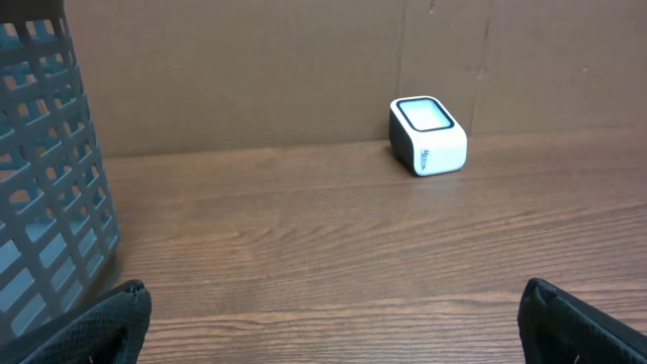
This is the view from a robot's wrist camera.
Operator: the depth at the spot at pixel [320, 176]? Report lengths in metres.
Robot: 0.517 metres
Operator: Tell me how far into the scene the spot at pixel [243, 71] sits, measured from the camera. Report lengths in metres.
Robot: 0.566 metres
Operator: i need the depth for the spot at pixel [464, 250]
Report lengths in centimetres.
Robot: 35.7 centimetres
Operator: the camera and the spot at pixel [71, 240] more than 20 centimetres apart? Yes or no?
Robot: Yes
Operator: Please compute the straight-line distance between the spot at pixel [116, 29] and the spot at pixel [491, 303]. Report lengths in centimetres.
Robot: 64.9 centimetres
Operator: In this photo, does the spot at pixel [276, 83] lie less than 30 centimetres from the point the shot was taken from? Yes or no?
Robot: No
